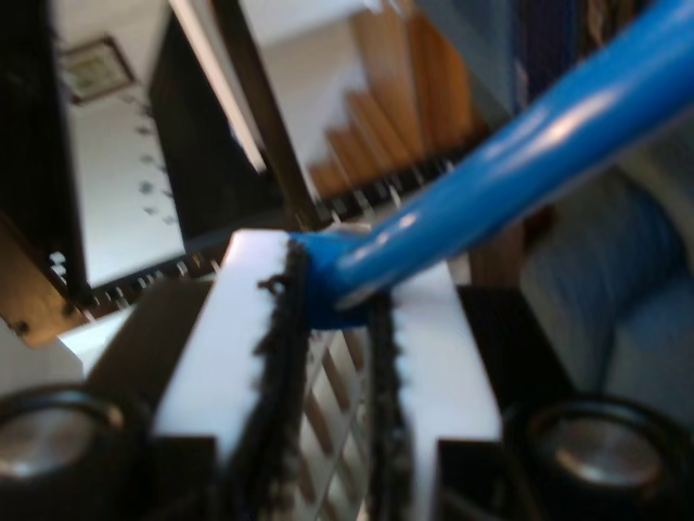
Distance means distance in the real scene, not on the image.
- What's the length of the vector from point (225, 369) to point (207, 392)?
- 4 millimetres
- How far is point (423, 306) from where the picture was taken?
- 89 millimetres
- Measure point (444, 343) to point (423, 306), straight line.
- 8 millimetres
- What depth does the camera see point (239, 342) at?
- 81 millimetres
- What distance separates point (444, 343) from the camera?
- 82 millimetres
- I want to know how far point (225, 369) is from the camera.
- 76 millimetres
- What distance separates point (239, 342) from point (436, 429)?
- 27 millimetres
